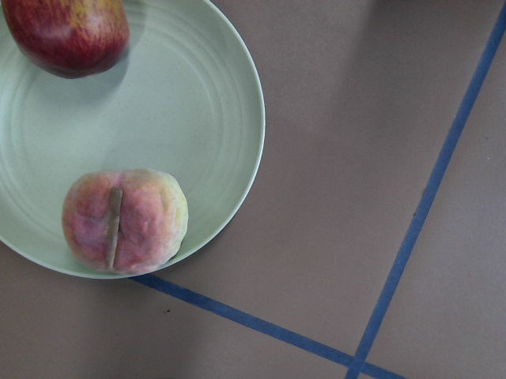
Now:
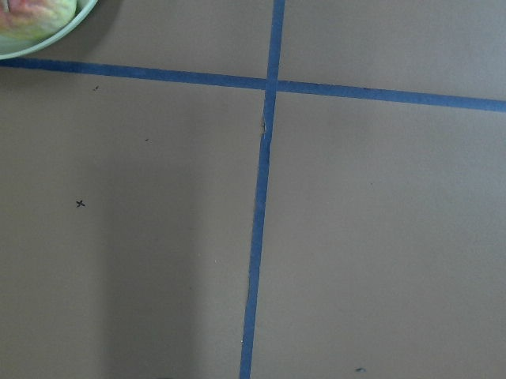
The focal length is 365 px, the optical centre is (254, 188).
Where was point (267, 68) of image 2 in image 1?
[358, 345]
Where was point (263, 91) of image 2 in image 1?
[346, 369]
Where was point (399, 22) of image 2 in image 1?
out of view
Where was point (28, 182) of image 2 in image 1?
out of view
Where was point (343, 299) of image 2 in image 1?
out of view
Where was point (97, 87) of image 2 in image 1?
[169, 310]
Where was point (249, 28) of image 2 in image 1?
[353, 298]
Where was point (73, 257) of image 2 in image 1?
out of view
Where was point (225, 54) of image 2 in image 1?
[319, 317]
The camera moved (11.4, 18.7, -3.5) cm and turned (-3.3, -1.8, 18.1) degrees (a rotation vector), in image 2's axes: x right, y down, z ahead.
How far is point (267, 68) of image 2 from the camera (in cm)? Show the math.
Same point in image 1: (358, 345)
Lens distortion: small
With the camera's turn undone = (358, 345) rotated by (3.3, 1.8, -18.1) degrees = (408, 282)
Parallax in y = 282 − 68 = 214 px
Pixels from centre = 282 − 188 = 94 px
Depth = (focal length × move down − pixels from centre × move ahead) ÷ parallax = (365 × 18.7 − 94 × (-3.5)) ÷ 214 = (6825.5 − (-329)) ÷ 214 = 7154.5 ÷ 214 = 33.4 cm
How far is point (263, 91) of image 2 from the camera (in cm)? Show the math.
Same point in image 1: (346, 369)
Lens distortion: small
With the camera's turn undone = (346, 369) rotated by (3.3, 1.8, -18.1) degrees = (404, 307)
Parallax in y = 307 − 91 = 216 px
Pixels from centre = 307 − 188 = 119 px
Depth = (focal length × move down − pixels from centre × move ahead) ÷ parallax = (365 × 18.7 − 119 × (-3.5)) ÷ 216 = (6825.5 − (-416.5)) ÷ 216 = 7242 ÷ 216 = 33.5 cm
